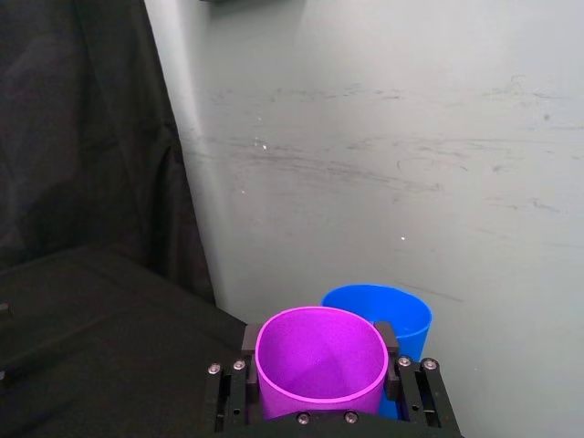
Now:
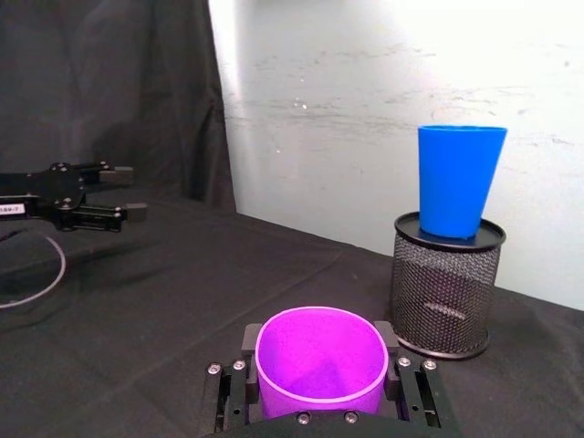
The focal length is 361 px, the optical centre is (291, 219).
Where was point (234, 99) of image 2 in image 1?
[194, 135]
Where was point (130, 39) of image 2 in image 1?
[63, 89]
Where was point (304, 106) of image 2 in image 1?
[264, 146]
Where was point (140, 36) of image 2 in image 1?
[74, 84]
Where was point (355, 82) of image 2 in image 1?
[314, 124]
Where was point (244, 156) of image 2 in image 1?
[210, 194]
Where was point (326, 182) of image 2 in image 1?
[293, 229]
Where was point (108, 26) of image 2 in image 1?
[34, 79]
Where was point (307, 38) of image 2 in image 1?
[261, 73]
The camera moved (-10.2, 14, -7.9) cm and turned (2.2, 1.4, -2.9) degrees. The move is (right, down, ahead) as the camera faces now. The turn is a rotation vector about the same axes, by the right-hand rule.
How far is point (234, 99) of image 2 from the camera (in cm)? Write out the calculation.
Same point in image 1: (194, 135)
Lens distortion: small
Corrected for the turn = (194, 135) rotated by (-2.2, -1.4, 2.9) degrees = (189, 144)
Shift in x = 189 - 234 = -45 px
Pixels from centre = 189 - 291 = -102 px
Depth = (focal length × move right - pixels from centre × move ahead) / shift = (361 × (-10.2) - (-102) × (-7.9)) / (-45) = (-3682.2 - 805.8) / (-45) = -4488 / (-45) = 99.7 cm
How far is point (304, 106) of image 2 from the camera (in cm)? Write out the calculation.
Same point in image 1: (264, 146)
Lens distortion: small
Corrected for the turn = (264, 146) rotated by (-2.2, -1.4, 2.9) degrees = (259, 159)
Shift in y = 159 - 106 = 53 px
Pixels from centre = 159 - 219 = -60 px
Depth = (focal length × move down - pixels from centre × move ahead) / shift = (361 × 14 - (-60) × (-7.9)) / 53 = (5054 - 474) / 53 = 4580 / 53 = 86.4 cm
